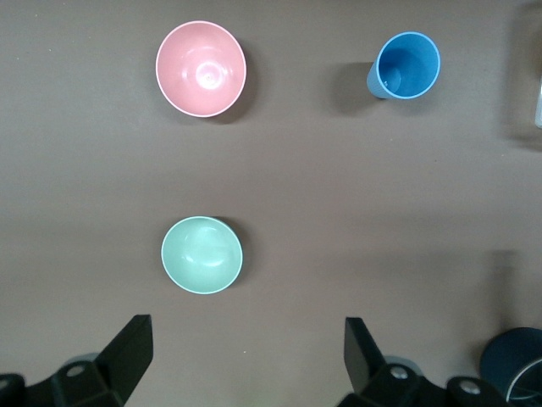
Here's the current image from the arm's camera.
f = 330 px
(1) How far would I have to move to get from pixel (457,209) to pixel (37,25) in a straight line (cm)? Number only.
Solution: 76.3
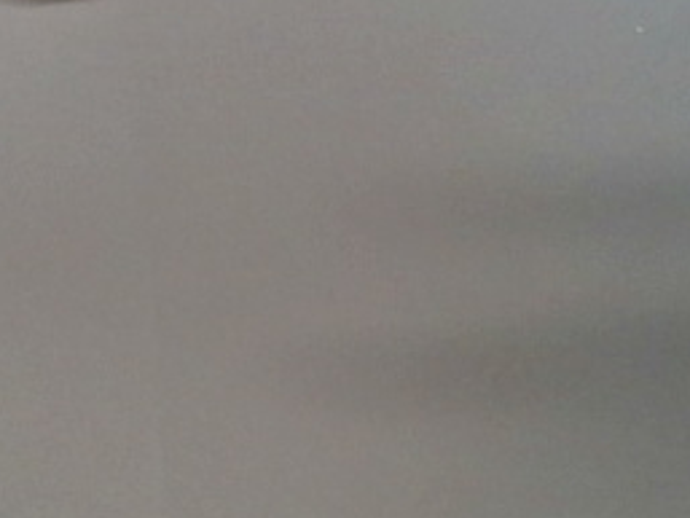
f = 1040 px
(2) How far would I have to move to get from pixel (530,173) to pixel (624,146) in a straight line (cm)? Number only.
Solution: 4.7
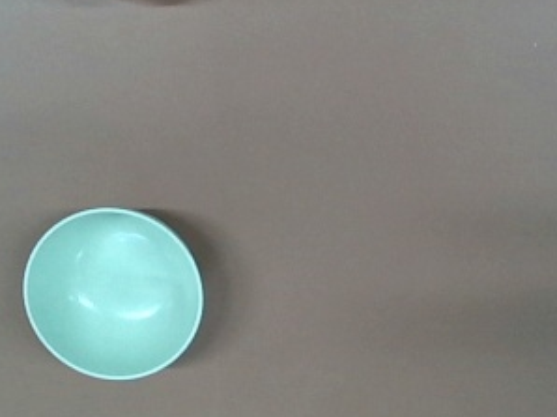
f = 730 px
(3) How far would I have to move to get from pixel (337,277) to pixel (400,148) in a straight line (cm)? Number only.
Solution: 11.5
